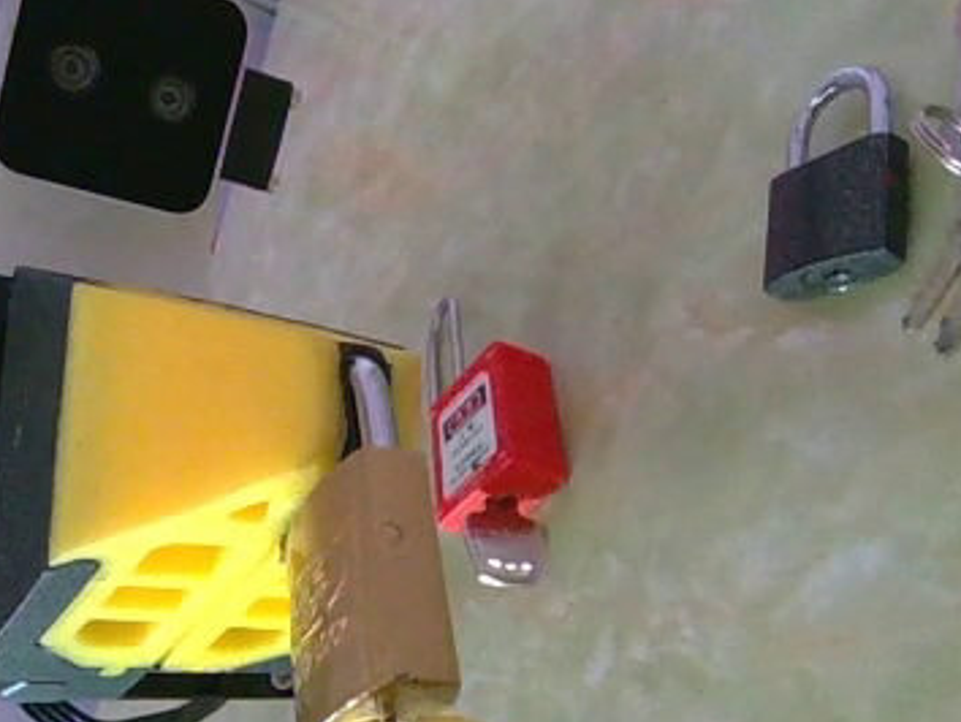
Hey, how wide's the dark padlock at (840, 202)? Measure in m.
About 0.031 m

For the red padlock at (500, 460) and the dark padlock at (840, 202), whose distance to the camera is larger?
The red padlock

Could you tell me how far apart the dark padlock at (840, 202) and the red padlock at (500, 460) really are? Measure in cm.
About 11.2 cm

